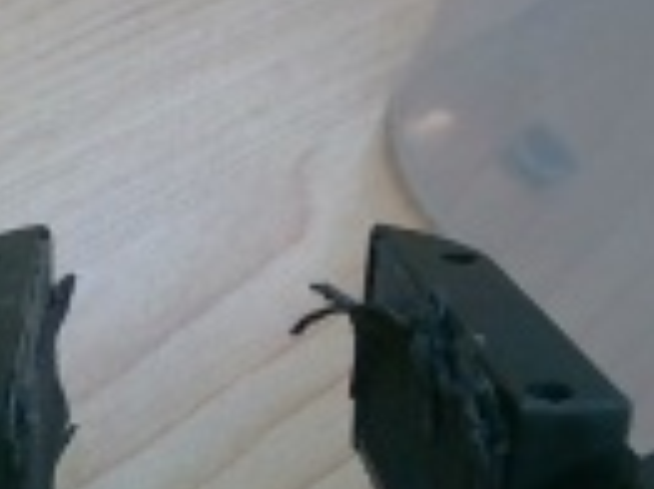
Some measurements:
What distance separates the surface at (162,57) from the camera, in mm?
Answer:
196 mm
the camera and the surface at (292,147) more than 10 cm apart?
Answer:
yes
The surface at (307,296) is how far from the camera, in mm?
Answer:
180 mm
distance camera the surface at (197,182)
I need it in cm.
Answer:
18.5 cm
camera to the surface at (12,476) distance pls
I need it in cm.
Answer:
7.8 cm
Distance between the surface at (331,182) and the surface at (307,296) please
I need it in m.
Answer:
0.023 m
